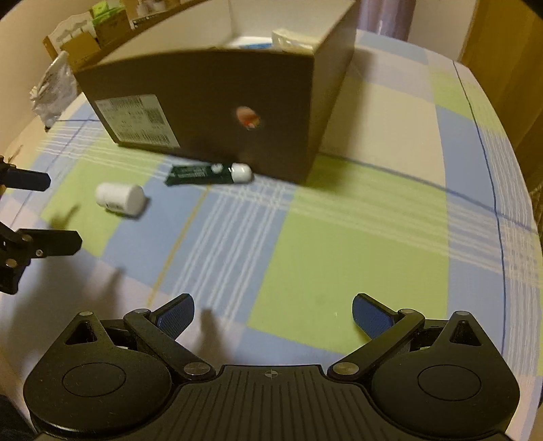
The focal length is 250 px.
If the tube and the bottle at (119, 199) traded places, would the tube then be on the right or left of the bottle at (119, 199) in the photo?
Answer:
left
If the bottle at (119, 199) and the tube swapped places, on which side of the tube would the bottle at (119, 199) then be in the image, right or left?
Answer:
right
